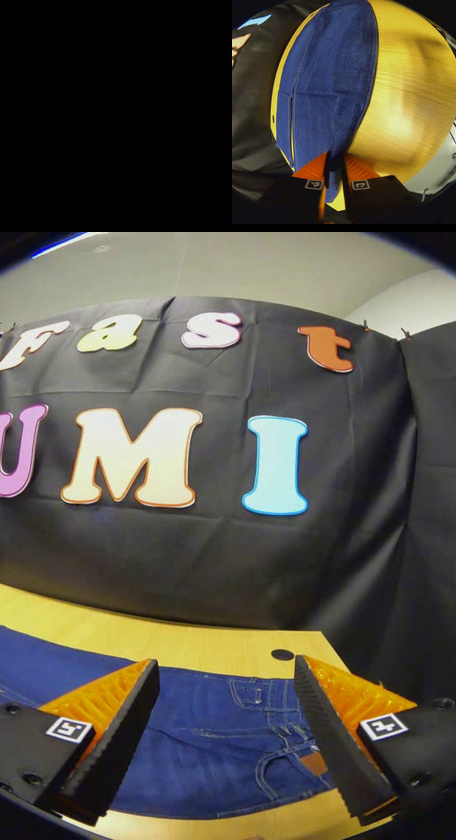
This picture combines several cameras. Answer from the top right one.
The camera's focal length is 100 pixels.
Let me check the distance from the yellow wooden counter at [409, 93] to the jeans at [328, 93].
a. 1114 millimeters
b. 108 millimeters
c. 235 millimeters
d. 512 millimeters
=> b.
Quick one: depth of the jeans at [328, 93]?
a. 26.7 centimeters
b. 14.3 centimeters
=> b.
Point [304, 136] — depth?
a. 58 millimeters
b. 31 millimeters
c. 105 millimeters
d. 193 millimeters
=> d.
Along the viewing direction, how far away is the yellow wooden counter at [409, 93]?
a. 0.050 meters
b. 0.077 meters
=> b.
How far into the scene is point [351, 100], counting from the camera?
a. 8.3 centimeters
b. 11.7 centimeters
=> b.
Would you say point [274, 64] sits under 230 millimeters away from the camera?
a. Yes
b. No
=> b.
